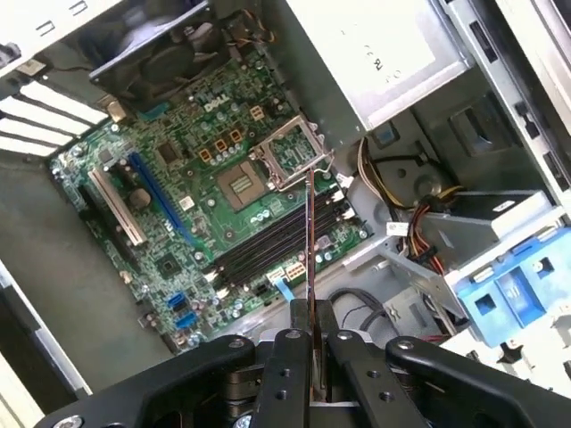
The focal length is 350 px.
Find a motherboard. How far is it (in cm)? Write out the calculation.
Location: (187, 191)
Edge pixels: (111, 261), (322, 137)
Span in pixels = √((322 - 111)² + (261 - 137)²) = 245 px
Physical span ≈ 24.9 cm
Depth = focal length · physical span / span in pixels = 350 · 24.9 / 245 = 35.6 cm
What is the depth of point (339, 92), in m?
0.23
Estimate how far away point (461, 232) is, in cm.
27.3
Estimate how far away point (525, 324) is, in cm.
22.0
